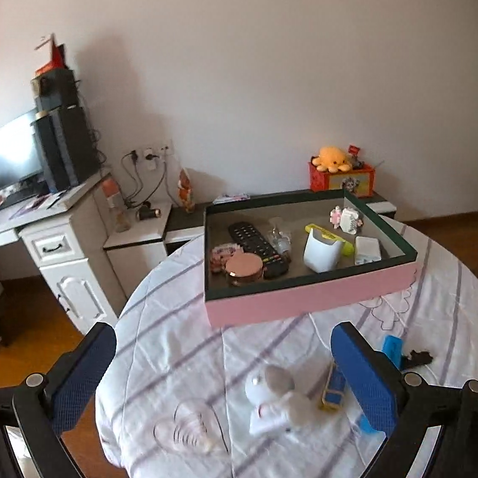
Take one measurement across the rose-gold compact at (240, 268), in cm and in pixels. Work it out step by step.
Actual size ≈ 4.4 cm
Edge pixels: (226, 272), (262, 262)
Size in the image = sqrt((262 - 226)^2 + (272 - 262)^2) = 37 px
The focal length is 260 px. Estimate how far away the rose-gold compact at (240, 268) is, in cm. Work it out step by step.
Distance from the camera = focal length * actual size / size in the image = 260 * 4.4 / 37 = 30.9 cm
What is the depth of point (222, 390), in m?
0.229
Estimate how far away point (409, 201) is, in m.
1.499
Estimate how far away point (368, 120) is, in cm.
121.9
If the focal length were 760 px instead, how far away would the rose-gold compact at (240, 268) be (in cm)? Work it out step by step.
Distance from the camera = focal length * actual size / size in the image = 760 * 4.4 / 37 = 90.4 cm
